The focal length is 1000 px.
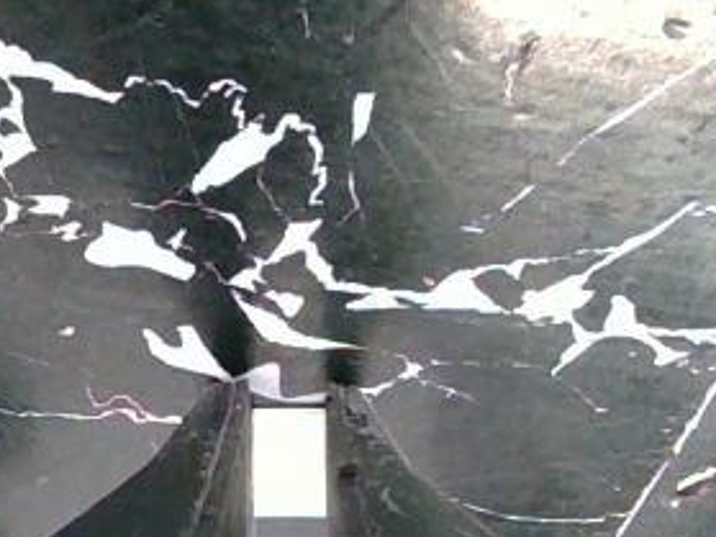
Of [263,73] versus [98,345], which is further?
[98,345]

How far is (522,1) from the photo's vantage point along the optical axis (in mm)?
115

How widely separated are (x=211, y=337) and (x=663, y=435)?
72 millimetres

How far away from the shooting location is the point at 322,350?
0.145 metres

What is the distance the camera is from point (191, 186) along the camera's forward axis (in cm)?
12.7

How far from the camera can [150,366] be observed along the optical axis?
0.475ft

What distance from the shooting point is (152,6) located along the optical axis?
11.3cm

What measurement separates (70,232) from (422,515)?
0.208ft

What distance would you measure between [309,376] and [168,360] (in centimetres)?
2.1

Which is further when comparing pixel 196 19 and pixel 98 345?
pixel 98 345

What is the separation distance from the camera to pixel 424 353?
0.146 m

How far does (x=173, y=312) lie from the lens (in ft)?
0.456

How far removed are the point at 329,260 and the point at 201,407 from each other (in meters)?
0.026

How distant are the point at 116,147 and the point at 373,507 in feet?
0.186

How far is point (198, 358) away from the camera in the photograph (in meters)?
0.145

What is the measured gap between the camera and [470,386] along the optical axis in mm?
150

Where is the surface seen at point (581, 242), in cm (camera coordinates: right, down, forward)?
(3.0, -0.3, 13.5)

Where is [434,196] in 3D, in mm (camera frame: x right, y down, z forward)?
(10, -9, 130)

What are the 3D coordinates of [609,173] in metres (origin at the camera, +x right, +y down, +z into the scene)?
(0.032, -0.012, 0.129)

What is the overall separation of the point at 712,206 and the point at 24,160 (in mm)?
89
